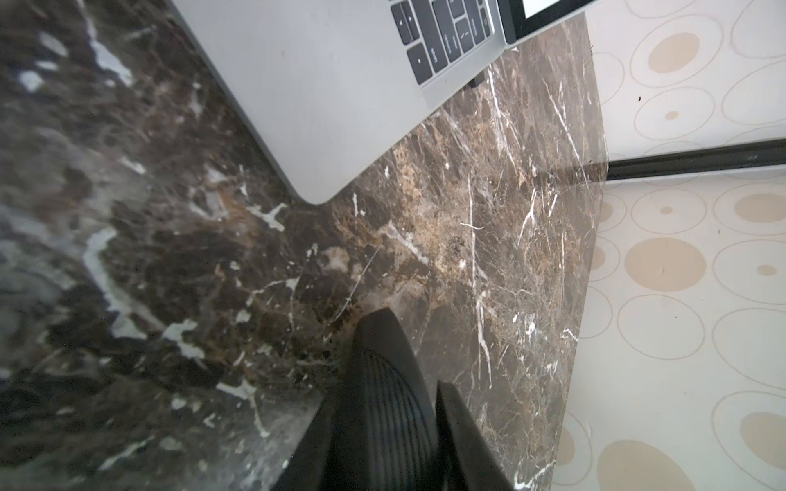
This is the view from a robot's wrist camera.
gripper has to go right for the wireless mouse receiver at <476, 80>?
Yes
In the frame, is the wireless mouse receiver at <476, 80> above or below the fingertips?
Above
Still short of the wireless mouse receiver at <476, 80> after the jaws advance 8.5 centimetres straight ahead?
Yes
